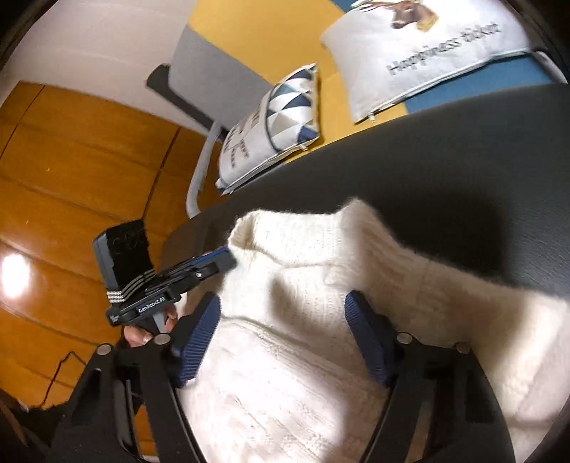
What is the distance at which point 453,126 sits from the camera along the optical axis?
0.097m

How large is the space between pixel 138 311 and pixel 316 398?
0.584 feet

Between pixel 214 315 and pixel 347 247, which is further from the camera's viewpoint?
pixel 347 247

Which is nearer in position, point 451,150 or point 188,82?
point 451,150

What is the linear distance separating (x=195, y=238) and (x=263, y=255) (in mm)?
305

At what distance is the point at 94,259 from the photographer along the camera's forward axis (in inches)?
34.35

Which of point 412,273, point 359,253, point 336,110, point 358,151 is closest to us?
point 412,273

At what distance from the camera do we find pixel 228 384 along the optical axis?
169 mm

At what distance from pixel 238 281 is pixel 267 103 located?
552 millimetres

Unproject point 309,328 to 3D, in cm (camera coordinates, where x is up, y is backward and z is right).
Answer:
(-5.6, -12.6, 1.7)

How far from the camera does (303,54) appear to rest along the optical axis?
49.2cm

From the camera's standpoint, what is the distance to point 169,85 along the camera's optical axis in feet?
2.598

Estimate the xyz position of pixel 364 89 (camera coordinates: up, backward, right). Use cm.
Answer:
(30.1, -34.5, 16.8)

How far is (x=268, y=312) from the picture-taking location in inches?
6.13

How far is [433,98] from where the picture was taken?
0.268 meters

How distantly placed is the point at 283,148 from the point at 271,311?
1.538ft

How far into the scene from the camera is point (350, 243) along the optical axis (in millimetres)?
127

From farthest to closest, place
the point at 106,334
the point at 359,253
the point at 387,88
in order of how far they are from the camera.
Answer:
1. the point at 106,334
2. the point at 387,88
3. the point at 359,253

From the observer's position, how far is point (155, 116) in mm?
1135

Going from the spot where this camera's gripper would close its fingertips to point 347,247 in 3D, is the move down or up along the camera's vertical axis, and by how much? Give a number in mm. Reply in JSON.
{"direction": "up", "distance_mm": 30}

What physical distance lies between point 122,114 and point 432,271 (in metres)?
1.653

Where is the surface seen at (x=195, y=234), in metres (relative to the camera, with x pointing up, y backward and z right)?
(0.007, -0.446, -0.184)

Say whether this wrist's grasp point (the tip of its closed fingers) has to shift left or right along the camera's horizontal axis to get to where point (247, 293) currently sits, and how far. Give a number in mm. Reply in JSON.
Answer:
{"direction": "left", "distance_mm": 31}

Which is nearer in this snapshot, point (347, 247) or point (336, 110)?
point (347, 247)

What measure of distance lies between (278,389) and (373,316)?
0.296 ft

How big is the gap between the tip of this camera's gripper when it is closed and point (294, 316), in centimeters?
1.9

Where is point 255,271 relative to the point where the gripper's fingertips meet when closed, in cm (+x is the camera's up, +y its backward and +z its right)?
(0.7, -5.6, -2.3)
